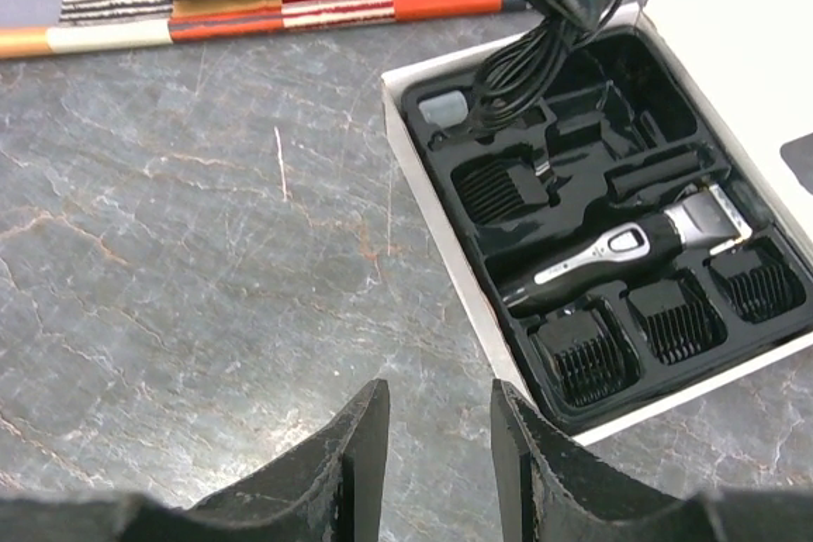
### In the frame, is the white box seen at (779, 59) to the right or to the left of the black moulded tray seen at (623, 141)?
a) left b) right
b) right

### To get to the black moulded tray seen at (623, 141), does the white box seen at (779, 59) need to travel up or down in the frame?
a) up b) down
b) down

